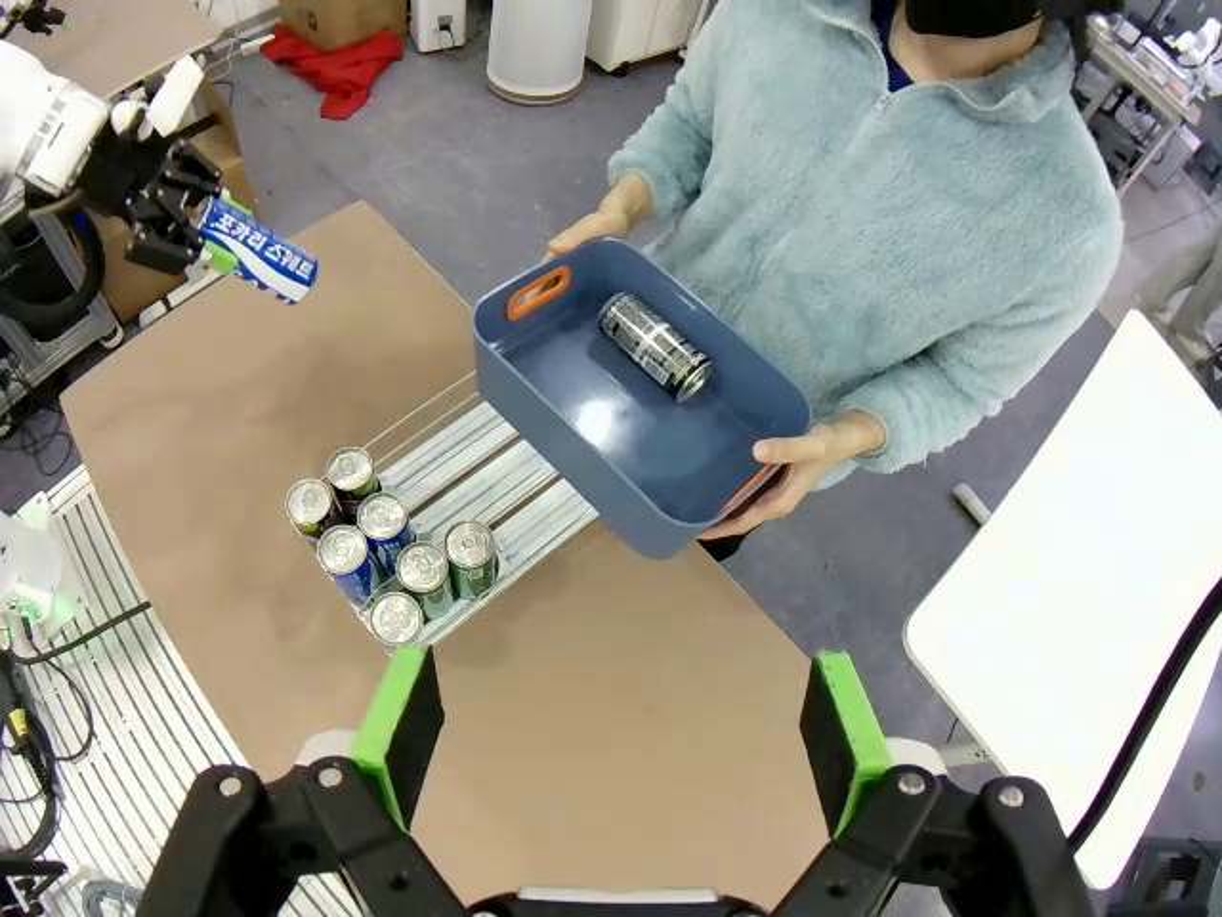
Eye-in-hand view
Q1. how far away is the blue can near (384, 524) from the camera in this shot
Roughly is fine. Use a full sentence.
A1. The camera sees the blue can near (384, 524) at a depth of 0.66 m.

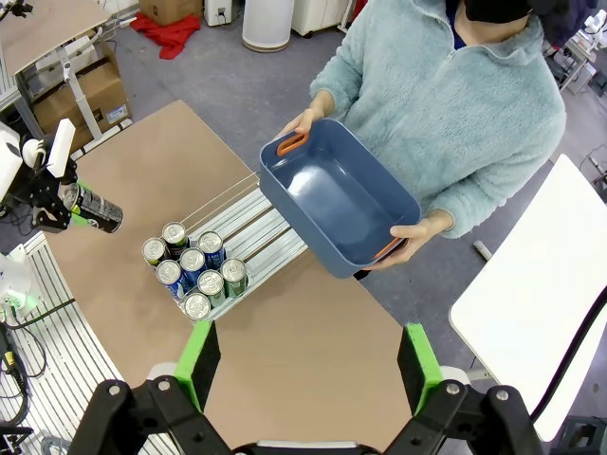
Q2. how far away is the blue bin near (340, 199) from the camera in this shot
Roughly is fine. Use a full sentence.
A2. The camera sees the blue bin near (340, 199) at a depth of 0.70 m.

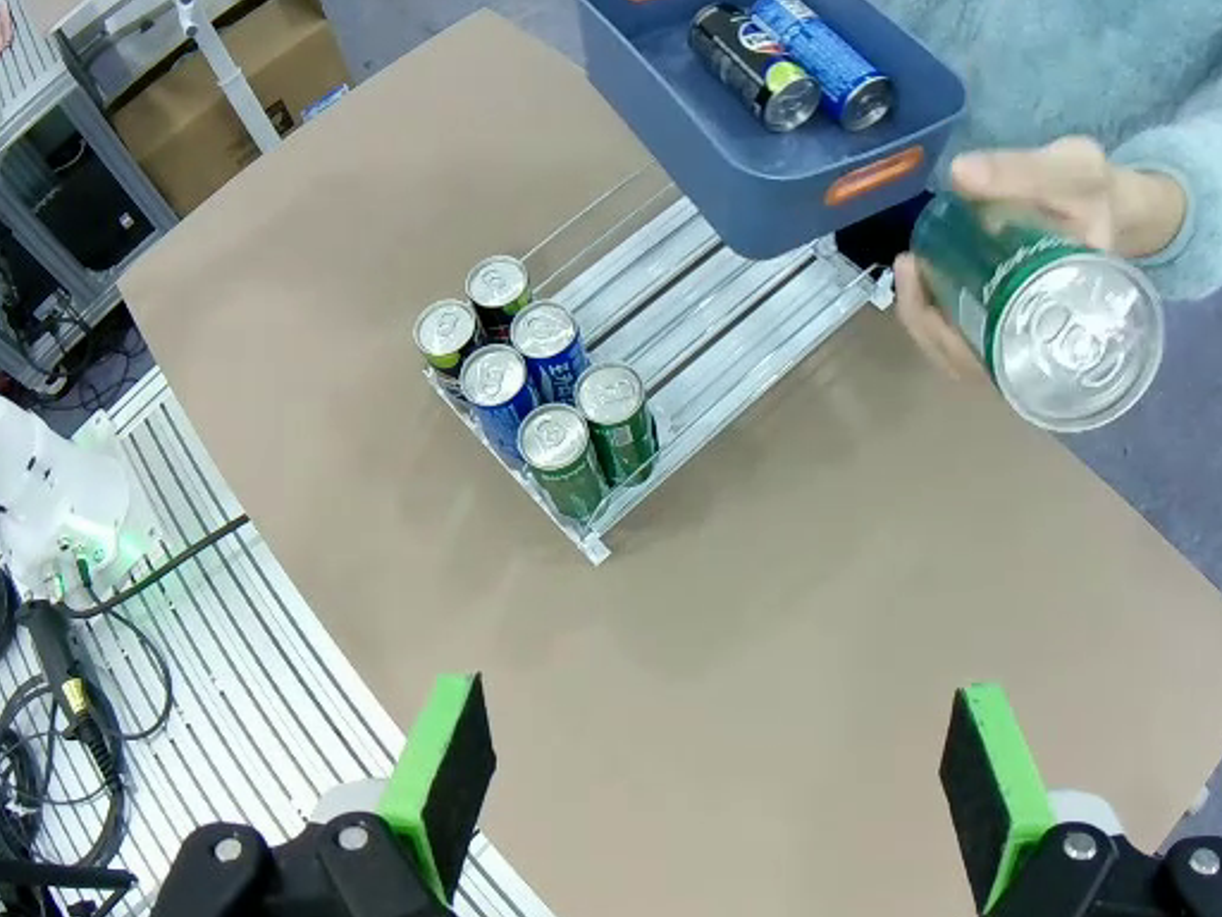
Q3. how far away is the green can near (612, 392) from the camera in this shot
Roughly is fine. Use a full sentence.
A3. The camera sees the green can near (612, 392) at a depth of 0.62 m.

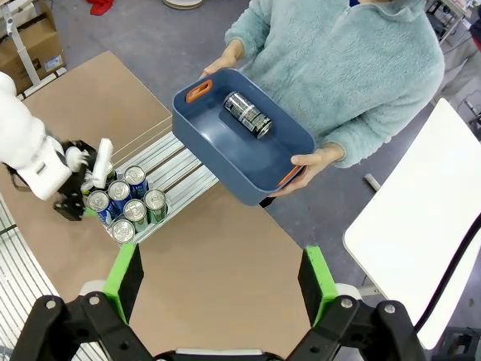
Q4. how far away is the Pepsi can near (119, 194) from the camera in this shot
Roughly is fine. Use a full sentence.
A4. The camera sees the Pepsi can near (119, 194) at a depth of 0.66 m.

